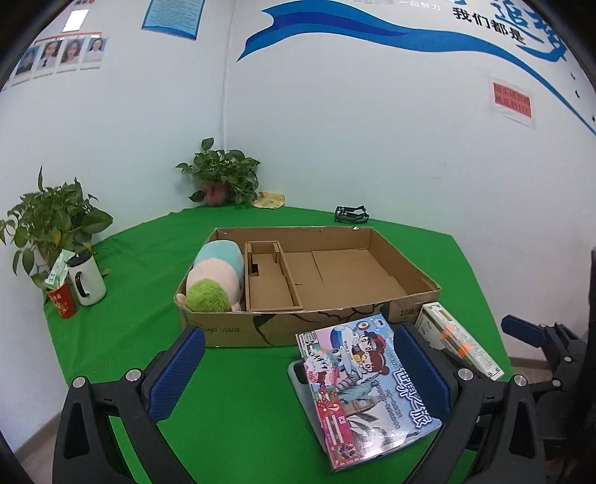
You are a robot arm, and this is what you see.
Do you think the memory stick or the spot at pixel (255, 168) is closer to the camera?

Not in view

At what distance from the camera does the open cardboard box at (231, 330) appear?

30.9 cm

